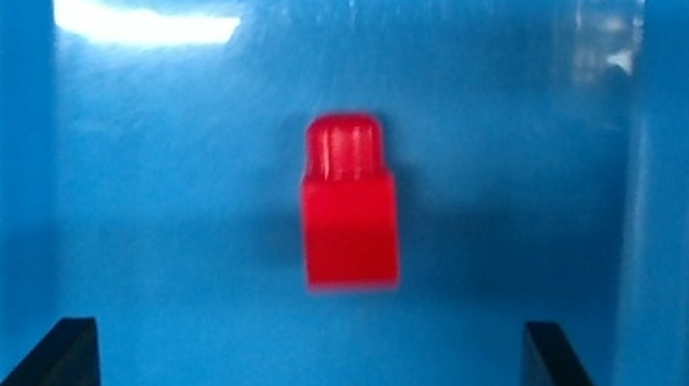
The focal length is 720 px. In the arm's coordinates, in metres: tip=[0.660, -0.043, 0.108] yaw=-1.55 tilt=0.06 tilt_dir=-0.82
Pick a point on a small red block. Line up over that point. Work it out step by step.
Small red block: pixel (346, 192)
Where the gripper would land: (314, 274)
Gap right in the image ≈ 0.011 m
Gap up in the image ≈ 0.027 m
Image right, in the arm's axes = (cos(yaw), sin(yaw)) = (cos(-1.55), sin(-1.55)) = (0.021, -1.000)
Image up, in the arm's axes = (-sin(yaw), cos(yaw)) = (1.000, 0.021)
Move = gap right × image right + gap up × image up = 0.011 × (0.021, -1.000) + 0.027 × (1.000, 0.021) = (0.027, -0.010) m
New position = tip + move = (0.660, -0.043) + (0.027, -0.010) = (0.687, -0.053) m
Distance to move = √(0.027² + (-0.010)²) = 0.029 m
Lined up before moving (within 0.02 m)? 0.029 ≥ 0.02, so no
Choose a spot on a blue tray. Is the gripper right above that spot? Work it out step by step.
Blue tray: pixel (156, 19)
Where the gripper would land: (314, 274)
Gap right in the image ≈ -0.055 m
Gap up in the image ≈ 0.085 m
Image right, in the arm's axes = (cos(yaw), sin(yaw)) = (cos(-1.55), sin(-1.55)) = (0.021, -1.000)
Image up, in the arm's axes = (-sin(yaw), cos(yaw)) = (1.000, 0.021)
Move = gap right × image right + gap up × image up = -0.055 × (0.021, -1.000) + 0.085 × (1.000, 0.021) = (0.084, 0.057) m
New position = tip + move = (0.660, -0.043) + (0.084, 0.057) = (0.744, 0.014) m
Distance to move = √(0.084² + 0.057²) = 0.102 m
Lined up (within 0.02 m)? 0.102 ≥ 0.02, so no
